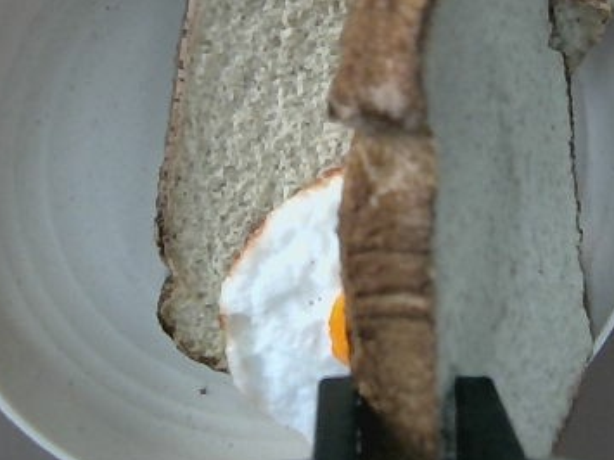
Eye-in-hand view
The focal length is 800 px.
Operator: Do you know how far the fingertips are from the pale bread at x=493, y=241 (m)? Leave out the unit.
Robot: 0.041
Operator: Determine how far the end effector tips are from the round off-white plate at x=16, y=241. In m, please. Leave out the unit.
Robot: 0.121
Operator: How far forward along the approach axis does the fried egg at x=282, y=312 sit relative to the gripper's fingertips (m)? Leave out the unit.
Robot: 0.063
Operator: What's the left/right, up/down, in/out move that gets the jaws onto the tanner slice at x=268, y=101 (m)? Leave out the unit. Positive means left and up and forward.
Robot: +0.033, +0.061, +0.059
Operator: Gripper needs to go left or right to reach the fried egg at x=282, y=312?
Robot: left
